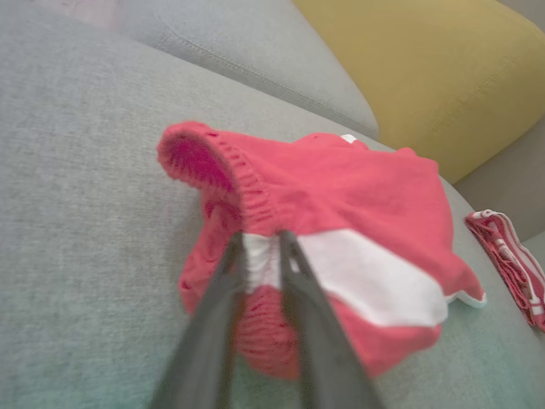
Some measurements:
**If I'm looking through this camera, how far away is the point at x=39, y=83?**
14.4 centimeters

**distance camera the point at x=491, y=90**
58.9 centimeters

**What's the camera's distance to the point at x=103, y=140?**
14.1 centimeters

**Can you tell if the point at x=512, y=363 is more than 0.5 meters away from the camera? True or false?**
false

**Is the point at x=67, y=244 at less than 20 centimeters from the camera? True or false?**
true

